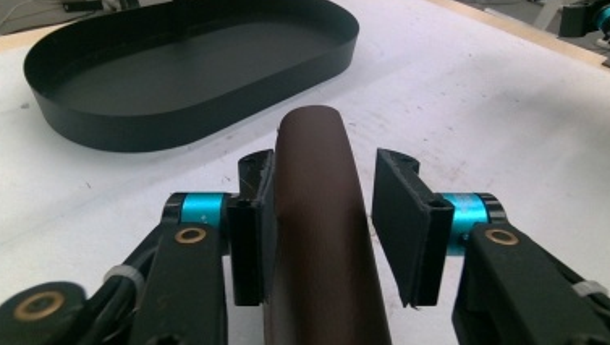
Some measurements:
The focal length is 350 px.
**Question:** How much distance separates the camera from the case at pixel (x=194, y=62)? Round it.
**Answer:** Around 32 centimetres

**Question:** Tell me which of the surface at (x=248, y=112) and the surface at (x=575, y=91) is more distant from the lens.
**Answer:** The surface at (x=575, y=91)

**Question:** Relative to the camera, is the surface at (x=406, y=259) farther off than the surface at (x=21, y=68)? (yes/no)
**Answer:** No

**Question:** What depth would a depth sensor at the camera report for the surface at (x=452, y=268)? Round it.
**Answer:** Around 20 centimetres

**Question:** Distance of the surface at (x=528, y=72) from the lens? Round it.
**Answer:** Around 41 centimetres

